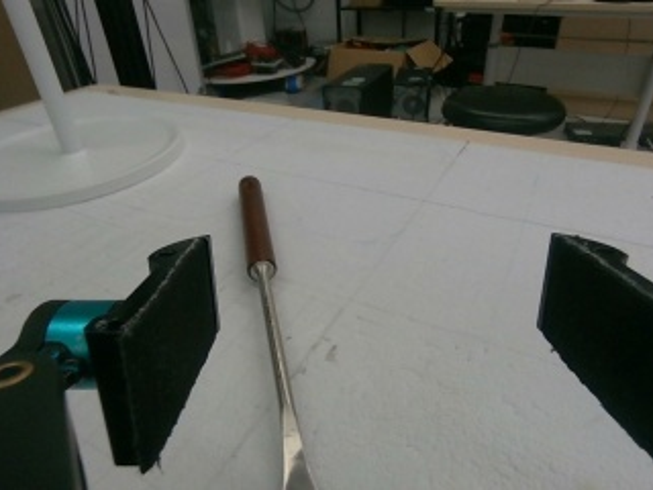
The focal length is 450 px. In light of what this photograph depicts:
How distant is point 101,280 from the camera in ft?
0.910

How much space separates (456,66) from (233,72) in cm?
146.0

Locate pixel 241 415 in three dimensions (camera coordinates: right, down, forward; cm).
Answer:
(-3.6, 7.4, 19.2)

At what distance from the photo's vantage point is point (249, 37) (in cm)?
312.5

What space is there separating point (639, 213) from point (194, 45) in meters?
2.685

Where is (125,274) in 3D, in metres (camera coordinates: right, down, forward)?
(-0.127, 0.019, 0.281)

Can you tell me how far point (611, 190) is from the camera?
0.335 metres

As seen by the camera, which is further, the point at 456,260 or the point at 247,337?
the point at 456,260

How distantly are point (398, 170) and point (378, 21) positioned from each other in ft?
10.676

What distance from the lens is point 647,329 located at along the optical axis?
0.228 ft

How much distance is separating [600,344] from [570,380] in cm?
13.6

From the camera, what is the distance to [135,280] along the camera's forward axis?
27.5 cm

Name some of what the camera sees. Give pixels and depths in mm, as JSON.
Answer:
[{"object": "ladle", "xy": [264, 297], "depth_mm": 241}]

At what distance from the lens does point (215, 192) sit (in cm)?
37.0

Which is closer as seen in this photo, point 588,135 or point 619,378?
point 619,378

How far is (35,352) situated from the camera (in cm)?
6.5

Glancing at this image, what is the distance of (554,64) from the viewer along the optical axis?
1763mm

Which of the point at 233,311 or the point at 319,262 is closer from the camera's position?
the point at 233,311
